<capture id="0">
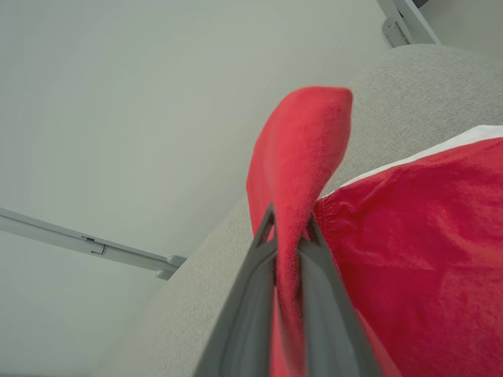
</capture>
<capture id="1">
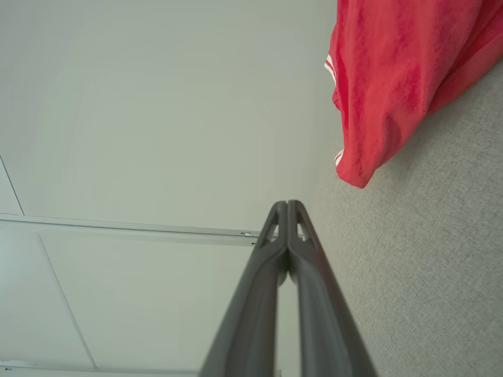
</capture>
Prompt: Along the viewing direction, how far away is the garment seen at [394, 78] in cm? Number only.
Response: 14.5

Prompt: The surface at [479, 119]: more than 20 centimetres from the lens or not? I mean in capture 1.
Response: no

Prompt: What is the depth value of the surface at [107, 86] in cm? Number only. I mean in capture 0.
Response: 52.5

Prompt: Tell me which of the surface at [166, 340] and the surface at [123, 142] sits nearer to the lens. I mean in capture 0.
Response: surface at [166, 340]

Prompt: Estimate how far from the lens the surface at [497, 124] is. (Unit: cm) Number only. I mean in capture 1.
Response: 11.9

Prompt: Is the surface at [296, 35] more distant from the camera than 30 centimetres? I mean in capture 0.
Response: yes

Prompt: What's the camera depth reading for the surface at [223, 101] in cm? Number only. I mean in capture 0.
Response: 59.5

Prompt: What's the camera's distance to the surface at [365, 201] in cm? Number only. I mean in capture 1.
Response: 23.5

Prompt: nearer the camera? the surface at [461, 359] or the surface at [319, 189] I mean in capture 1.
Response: surface at [461, 359]

